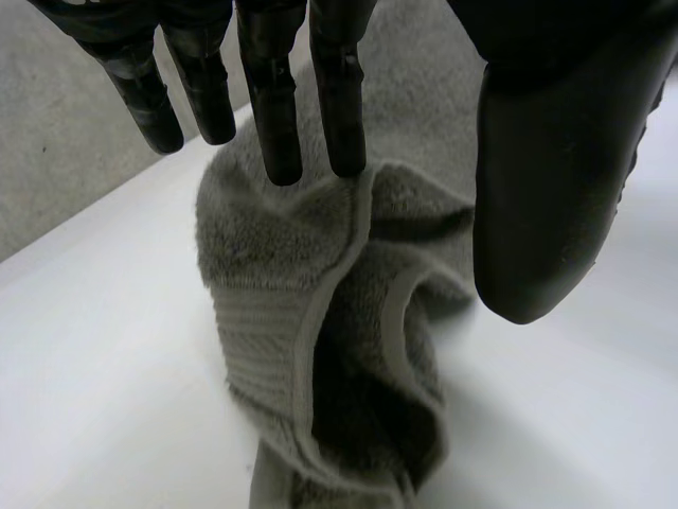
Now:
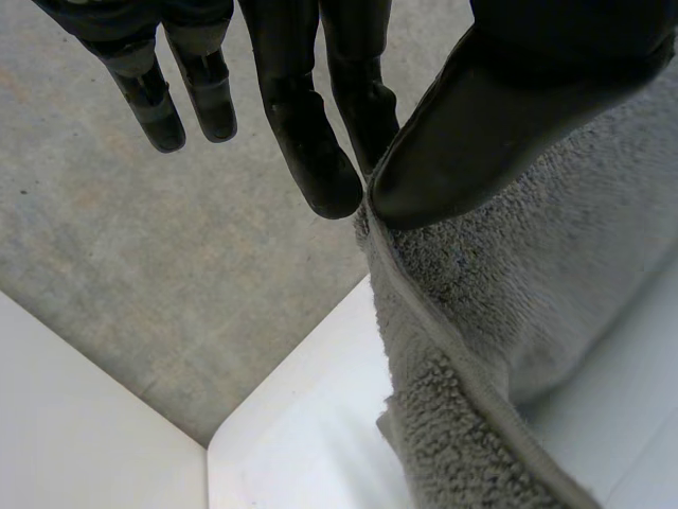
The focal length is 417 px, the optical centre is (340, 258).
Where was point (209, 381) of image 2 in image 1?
out of view
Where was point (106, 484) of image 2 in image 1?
out of view
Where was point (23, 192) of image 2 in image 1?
out of view
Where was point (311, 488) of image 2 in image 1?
out of view
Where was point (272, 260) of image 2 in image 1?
out of view
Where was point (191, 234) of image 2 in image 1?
out of view
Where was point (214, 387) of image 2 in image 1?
out of view
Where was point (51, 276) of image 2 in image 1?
out of view
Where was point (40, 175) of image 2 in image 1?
out of view
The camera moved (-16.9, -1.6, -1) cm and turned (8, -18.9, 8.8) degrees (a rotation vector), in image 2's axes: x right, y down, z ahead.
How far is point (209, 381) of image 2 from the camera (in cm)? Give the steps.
In image 1: out of view, so can't triangulate
Depth by eye ≈ 70.6 cm
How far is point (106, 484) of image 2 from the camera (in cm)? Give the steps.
In image 1: out of view, so can't triangulate
Depth by eye ≈ 45.3 cm
